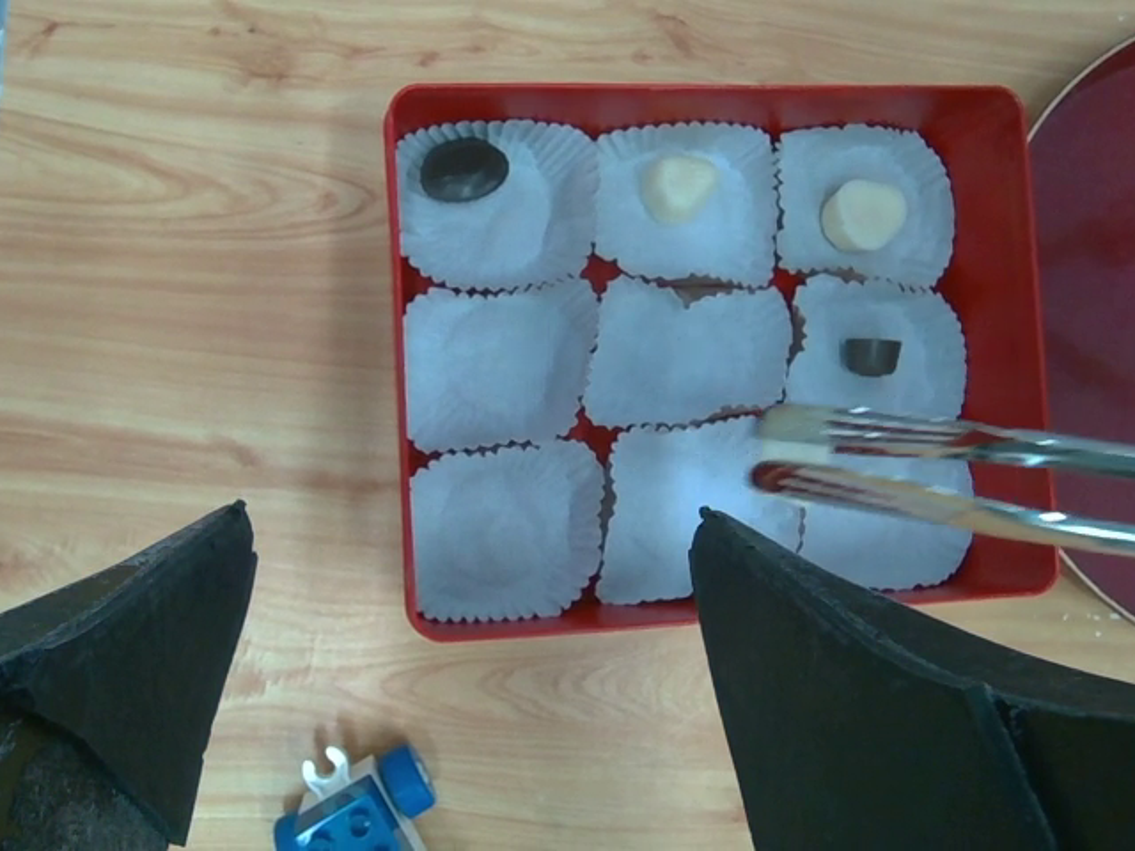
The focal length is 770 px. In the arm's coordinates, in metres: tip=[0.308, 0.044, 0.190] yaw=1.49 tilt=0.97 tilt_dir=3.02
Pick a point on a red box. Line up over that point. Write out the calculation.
Red box: at (963, 116)
Spot straight below the gripper: (442, 508)
Error right in the picture ≈ 0.211 m
Error up in the picture ≈ 0.166 m
Picture right, in the arm's axes = (cos(yaw), sin(yaw)) = (cos(1.49), sin(1.49)) = (0.081, 0.997)
Picture up, in the arm's axes = (-sin(yaw), cos(yaw)) = (-0.997, 0.081)
Move = error right × picture right + error up × picture up = 0.211 × (0.081, 0.997) + 0.166 × (-0.997, 0.081) = (-0.148, 0.224) m
Goal = tip + move = (0.308, 0.044) + (-0.148, 0.224) = (0.160, 0.268) m
Length of the move = √((-0.148)² + 0.224²) = 0.268 m
Lined up before the move (within 0.02 m)? 0.268 ≥ 0.02, so no
